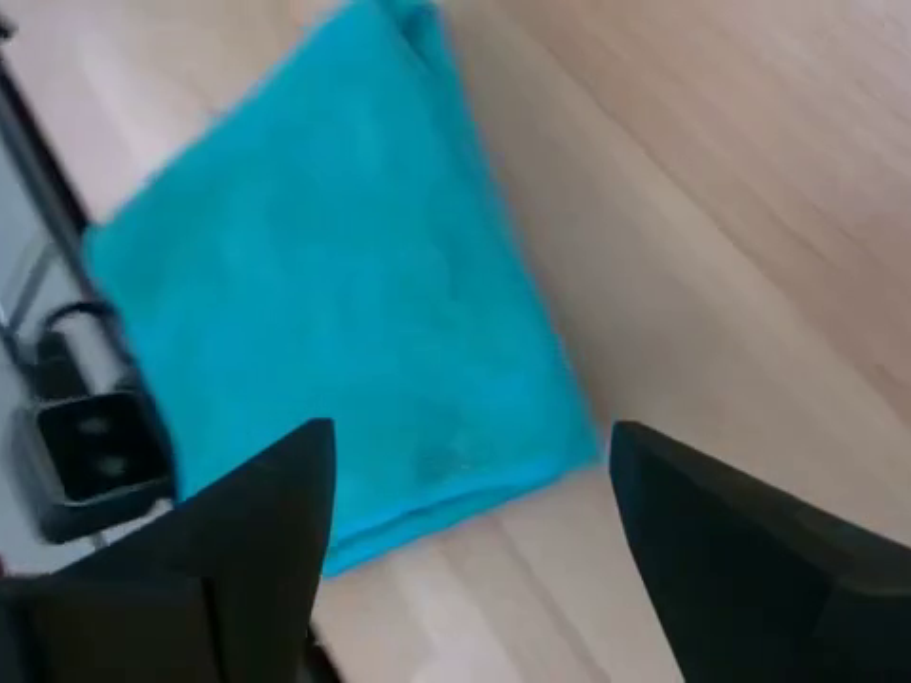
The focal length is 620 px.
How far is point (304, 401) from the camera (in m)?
0.19
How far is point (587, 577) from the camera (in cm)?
16.4
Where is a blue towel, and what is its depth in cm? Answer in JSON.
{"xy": [334, 325], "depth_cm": 18.6}
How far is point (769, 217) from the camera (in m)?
0.13
